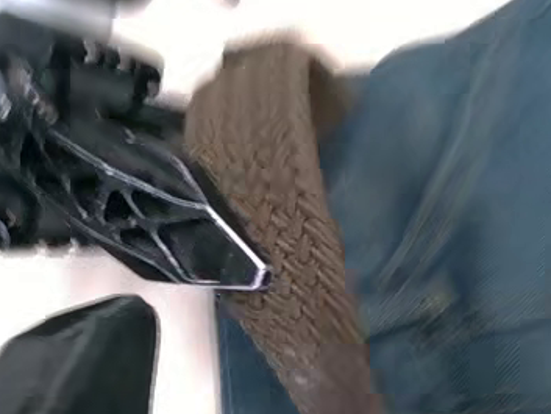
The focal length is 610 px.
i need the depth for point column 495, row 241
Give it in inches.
8.3 in
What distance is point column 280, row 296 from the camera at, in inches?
4.5 in
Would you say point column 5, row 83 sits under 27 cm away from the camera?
yep
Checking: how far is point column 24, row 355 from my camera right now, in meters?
0.072 m
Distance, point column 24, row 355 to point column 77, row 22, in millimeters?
122 mm
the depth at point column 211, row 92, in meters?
0.147 m
